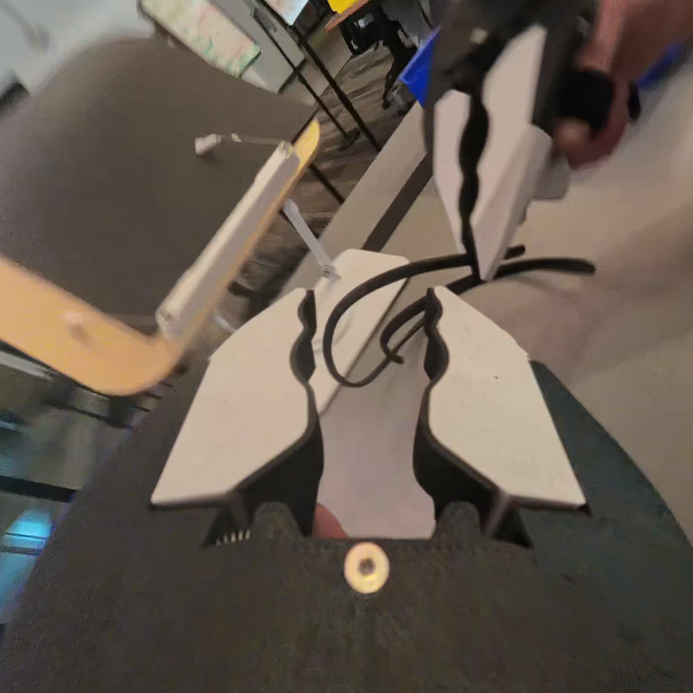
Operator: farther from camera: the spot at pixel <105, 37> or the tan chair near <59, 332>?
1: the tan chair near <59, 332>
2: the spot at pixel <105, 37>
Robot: 2: the spot at pixel <105, 37>
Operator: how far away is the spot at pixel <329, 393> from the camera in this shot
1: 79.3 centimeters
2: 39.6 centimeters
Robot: 2: 39.6 centimeters
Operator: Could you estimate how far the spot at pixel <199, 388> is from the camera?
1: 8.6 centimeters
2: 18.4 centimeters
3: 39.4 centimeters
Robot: 1: 8.6 centimeters
